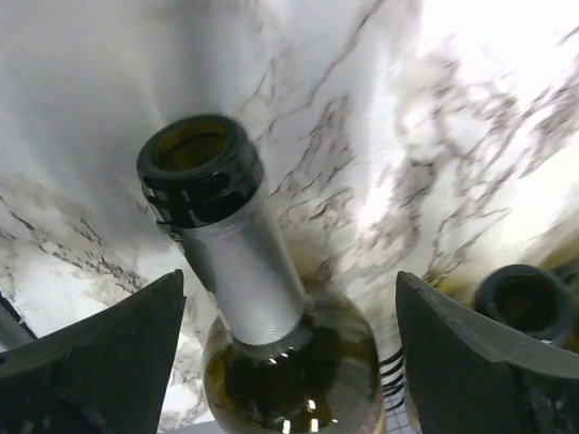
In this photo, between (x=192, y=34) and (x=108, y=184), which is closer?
(x=192, y=34)

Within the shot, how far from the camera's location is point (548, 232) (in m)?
0.218

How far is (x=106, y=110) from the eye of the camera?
109 mm

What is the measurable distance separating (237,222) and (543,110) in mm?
116

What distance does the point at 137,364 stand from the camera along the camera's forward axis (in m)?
0.108

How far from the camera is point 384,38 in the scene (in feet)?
0.358

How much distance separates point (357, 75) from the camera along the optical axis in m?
0.116

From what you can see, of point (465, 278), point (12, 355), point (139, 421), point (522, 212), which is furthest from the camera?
point (465, 278)

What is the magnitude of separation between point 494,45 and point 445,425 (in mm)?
102

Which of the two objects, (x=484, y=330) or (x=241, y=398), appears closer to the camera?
(x=484, y=330)

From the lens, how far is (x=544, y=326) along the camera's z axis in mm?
122

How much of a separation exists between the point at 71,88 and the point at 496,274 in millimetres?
132

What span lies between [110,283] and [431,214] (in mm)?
136

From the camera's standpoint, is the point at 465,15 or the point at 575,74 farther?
the point at 575,74

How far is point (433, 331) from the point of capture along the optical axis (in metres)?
0.100

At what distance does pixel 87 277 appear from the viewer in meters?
0.163

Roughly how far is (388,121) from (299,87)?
33 mm

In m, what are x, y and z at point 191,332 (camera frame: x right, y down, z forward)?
(-0.051, 0.061, 0.221)

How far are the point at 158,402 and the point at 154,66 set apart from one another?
3.61 inches

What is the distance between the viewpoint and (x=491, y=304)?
128 mm

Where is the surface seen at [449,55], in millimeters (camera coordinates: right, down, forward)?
(45, -46, 117)

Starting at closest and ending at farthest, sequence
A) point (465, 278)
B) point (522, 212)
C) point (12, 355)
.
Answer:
point (12, 355) → point (522, 212) → point (465, 278)

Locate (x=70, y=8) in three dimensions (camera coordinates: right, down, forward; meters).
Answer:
(-0.045, -0.043, 0.089)
